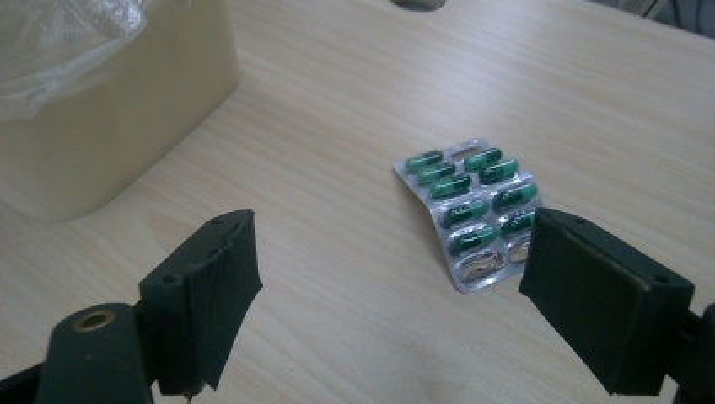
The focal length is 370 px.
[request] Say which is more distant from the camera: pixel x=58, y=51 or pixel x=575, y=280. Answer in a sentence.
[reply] From the camera's viewpoint, the farther of pixel x=58, y=51 and pixel x=575, y=280 is pixel x=58, y=51.
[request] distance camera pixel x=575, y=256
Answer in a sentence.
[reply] Pixel x=575, y=256 appears at a camera distance of 3.1in.
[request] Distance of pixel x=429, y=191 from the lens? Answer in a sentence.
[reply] Pixel x=429, y=191 is at a depth of 6.9in.
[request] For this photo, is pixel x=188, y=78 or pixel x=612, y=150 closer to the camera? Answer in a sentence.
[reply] Measured from the camera, the closer of pixel x=188, y=78 and pixel x=612, y=150 is pixel x=188, y=78.
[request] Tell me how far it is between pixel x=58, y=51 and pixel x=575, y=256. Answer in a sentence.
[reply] Pixel x=575, y=256 lies at a distance from pixel x=58, y=51 of about 6.1in.
